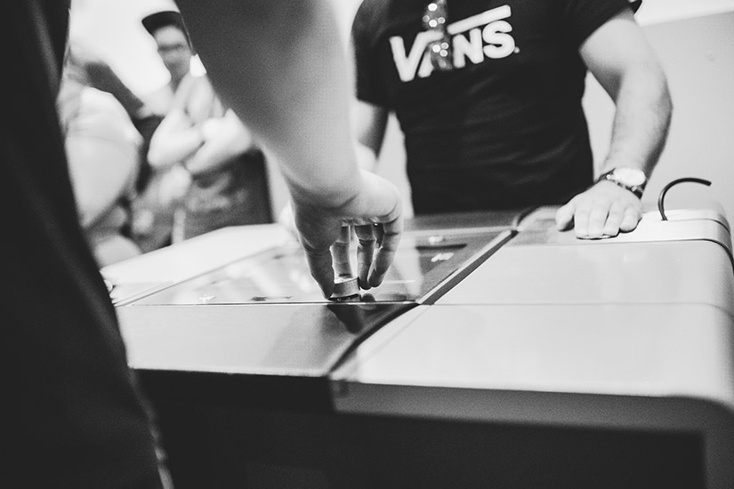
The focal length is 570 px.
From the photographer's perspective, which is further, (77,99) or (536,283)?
(77,99)

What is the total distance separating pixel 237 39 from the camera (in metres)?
0.39

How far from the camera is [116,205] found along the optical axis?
197cm

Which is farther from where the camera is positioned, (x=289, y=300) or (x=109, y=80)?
(x=109, y=80)

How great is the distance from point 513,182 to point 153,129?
2.49 metres

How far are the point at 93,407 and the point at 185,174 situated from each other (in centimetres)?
253

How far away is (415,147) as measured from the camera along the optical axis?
5.14 ft

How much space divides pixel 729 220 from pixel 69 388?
2.13 m

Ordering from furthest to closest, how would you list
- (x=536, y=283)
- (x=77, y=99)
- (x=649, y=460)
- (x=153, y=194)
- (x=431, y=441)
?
(x=153, y=194) → (x=77, y=99) → (x=536, y=283) → (x=431, y=441) → (x=649, y=460)

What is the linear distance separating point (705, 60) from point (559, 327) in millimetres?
1788

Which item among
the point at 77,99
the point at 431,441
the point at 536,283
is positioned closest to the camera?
the point at 431,441

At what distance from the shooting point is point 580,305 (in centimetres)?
58

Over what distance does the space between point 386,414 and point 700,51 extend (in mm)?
1934

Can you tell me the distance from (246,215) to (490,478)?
2.12m

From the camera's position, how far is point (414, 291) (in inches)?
27.8

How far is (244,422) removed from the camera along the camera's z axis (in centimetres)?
59

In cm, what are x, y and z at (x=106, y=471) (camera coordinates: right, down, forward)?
(-14, 13, 32)

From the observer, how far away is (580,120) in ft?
4.90

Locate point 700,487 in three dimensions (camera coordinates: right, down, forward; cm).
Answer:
(24, 18, 41)

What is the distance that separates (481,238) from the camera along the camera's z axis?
1.01 metres

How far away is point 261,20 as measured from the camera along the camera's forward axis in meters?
0.38

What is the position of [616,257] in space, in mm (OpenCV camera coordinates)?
(328, 17, 751)

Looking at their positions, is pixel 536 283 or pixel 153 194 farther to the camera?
pixel 153 194
